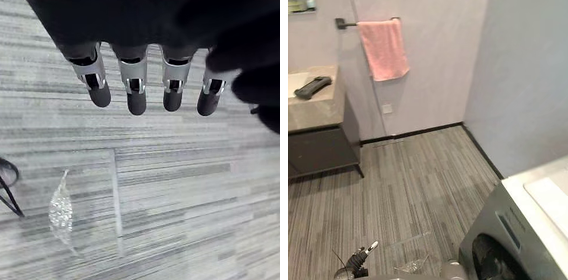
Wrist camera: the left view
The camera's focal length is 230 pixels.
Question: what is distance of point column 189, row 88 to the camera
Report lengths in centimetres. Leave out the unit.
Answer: 74.0

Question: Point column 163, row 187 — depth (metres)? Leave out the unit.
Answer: 0.682

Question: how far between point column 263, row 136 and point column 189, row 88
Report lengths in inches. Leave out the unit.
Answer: 15.3

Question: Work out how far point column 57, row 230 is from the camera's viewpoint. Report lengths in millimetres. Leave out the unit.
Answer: 572

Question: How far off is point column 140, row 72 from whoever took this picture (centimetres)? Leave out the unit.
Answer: 16.5

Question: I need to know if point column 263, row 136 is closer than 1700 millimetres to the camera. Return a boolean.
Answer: True

